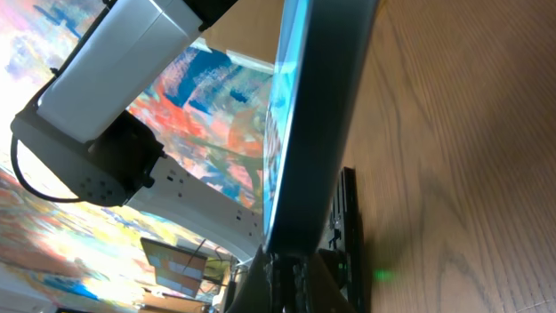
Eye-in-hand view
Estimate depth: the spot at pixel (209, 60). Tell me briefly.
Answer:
Maybe 34.1 inches.
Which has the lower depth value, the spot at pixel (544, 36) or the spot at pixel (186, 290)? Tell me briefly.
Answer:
The spot at pixel (544, 36), by the look of it.
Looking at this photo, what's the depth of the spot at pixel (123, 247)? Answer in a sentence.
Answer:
Its depth is about 84.8 inches.
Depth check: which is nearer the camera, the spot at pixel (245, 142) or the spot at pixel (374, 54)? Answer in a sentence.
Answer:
It looks like the spot at pixel (374, 54) is nearer.
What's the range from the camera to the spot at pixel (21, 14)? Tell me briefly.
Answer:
Somewhere near 32.7 inches.
